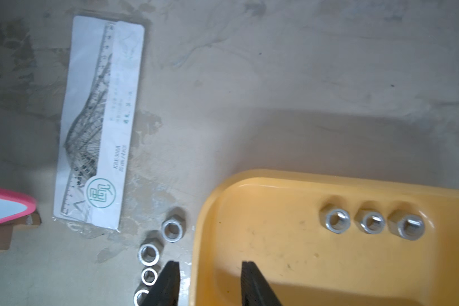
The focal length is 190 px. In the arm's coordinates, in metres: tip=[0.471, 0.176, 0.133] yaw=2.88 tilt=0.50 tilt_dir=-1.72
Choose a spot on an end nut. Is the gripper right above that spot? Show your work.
End nut: at (407, 224)
Where the gripper would land: (217, 220)
Gap right in the image ~ 0.188 m
Gap up in the image ~ 0.003 m
Image right, in the arm's axes = (cos(yaw), sin(yaw)) = (cos(2.88), sin(2.88)) = (-0.966, 0.259)
Image up, in the arm's axes = (-sin(yaw), cos(yaw)) = (-0.259, -0.966)
Move = gap right * image right + gap up * image up = 0.188 * (-0.966, 0.259) + 0.003 * (-0.259, -0.966) = (-0.182, 0.046) m
Target = tip + move = (0.471, 0.176) + (-0.182, 0.046) = (0.289, 0.222) m
Length of the move = sqrt((-0.182)**2 + 0.046**2) = 0.188 m
Lined up (within 0.02 m)? 0.188 >= 0.02, so no
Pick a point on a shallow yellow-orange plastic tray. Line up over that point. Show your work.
Shallow yellow-orange plastic tray: at (354, 283)
Where the gripper would land: (217, 220)
Gap right in the image ~ 0.145 m
Gap up in the image ~ -0.058 m
Image right, in the arm's axes = (cos(yaw), sin(yaw)) = (cos(2.88), sin(2.88)) = (-0.966, 0.259)
Image up, in the arm's axes = (-sin(yaw), cos(yaw)) = (-0.259, -0.966)
Move = gap right * image right + gap up * image up = 0.145 * (-0.966, 0.259) + (-0.058) * (-0.259, -0.966) = (-0.125, 0.094) m
Target = tip + move = (0.471, 0.176) + (-0.125, 0.094) = (0.346, 0.270) m
Length of the move = sqrt((-0.125)**2 + 0.094**2) = 0.156 m
Lined up before moving (within 0.02 m)? 0.156 >= 0.02, so no
